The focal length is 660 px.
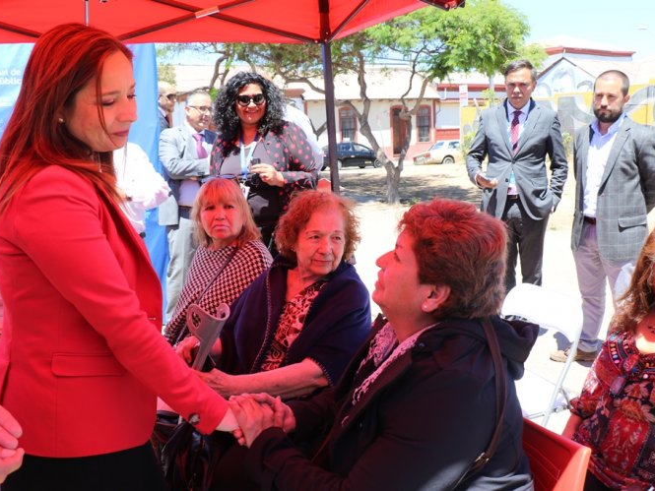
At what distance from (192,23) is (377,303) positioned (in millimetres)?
3182

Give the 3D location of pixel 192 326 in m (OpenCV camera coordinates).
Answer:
(-0.46, 0.27, 2.23)

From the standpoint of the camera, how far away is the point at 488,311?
5.68 ft

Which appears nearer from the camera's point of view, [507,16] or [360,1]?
[360,1]

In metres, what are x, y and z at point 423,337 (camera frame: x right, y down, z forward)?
(0.24, 0.24, 1.67)

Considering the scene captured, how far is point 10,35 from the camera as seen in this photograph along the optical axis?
425cm

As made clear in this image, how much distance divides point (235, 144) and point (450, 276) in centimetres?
292

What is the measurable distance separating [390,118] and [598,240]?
36.5 meters

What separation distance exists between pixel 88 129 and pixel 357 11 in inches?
107

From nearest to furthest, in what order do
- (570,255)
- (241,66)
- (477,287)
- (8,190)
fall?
(8,190)
(477,287)
(570,255)
(241,66)

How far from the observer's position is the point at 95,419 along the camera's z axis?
152 centimetres

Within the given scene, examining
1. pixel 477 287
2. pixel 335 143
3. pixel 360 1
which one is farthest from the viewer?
pixel 335 143

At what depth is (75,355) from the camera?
1.48 m

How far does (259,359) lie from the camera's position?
259 cm

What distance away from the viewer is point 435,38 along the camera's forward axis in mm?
16559

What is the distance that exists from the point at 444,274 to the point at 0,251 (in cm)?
107

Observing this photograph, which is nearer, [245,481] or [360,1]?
[245,481]

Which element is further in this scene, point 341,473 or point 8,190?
point 341,473

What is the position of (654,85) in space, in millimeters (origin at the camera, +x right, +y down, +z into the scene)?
(11424, -5608, 22718)

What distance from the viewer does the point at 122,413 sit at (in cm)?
156

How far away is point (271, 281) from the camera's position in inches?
107

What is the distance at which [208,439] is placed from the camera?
2.30 meters

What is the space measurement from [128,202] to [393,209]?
12.5 meters
